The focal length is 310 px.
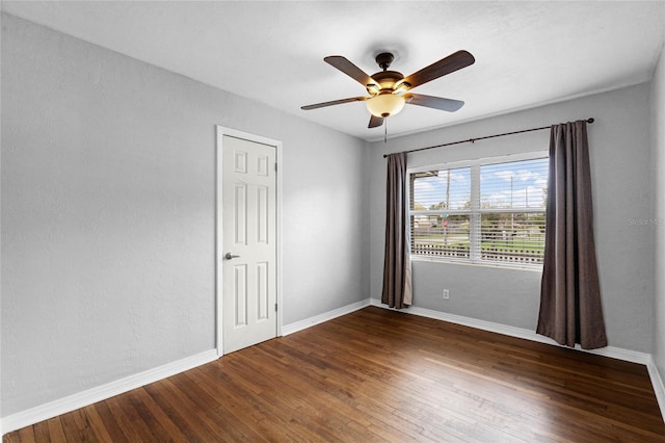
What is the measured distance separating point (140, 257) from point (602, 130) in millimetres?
4306

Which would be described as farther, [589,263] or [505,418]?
[589,263]

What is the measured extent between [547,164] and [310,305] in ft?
10.3

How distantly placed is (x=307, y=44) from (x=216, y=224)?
68.9 inches

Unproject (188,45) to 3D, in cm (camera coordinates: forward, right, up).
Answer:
(228, -104, 128)

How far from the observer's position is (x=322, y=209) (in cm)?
414

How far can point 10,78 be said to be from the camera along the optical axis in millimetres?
1952

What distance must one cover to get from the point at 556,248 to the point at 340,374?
245 centimetres

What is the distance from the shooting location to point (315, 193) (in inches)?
159

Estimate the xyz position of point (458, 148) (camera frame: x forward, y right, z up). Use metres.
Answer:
(3.97, 1.60, 0.93)

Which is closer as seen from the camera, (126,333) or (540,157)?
(126,333)

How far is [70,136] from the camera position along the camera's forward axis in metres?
2.16

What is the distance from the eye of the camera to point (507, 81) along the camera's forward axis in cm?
282

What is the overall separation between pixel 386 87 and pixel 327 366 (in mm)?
2369

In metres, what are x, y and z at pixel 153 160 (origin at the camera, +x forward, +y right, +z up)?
(2.57, -1.47, 0.50)

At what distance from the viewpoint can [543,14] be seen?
6.28 ft

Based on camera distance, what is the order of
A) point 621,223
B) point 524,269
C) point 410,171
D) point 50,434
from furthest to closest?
1. point 410,171
2. point 524,269
3. point 621,223
4. point 50,434

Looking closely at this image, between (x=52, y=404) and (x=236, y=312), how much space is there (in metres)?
1.43

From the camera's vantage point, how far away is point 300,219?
384cm

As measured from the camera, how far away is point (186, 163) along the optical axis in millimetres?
2773

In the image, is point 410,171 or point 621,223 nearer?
point 621,223

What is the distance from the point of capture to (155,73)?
2578 mm

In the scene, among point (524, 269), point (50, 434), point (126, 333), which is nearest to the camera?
point (50, 434)
